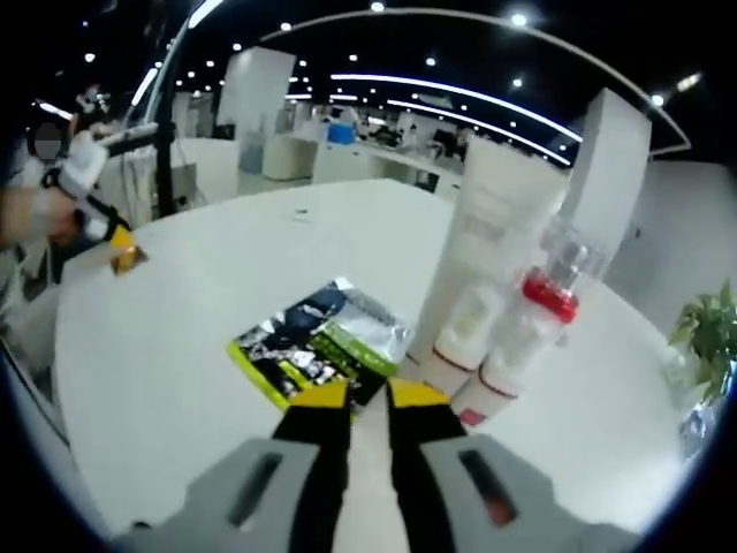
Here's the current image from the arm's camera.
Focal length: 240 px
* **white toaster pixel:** No white toaster visible
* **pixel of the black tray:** Black tray not found
* **depth to the table @ (172, 346) (inches):** 6.0
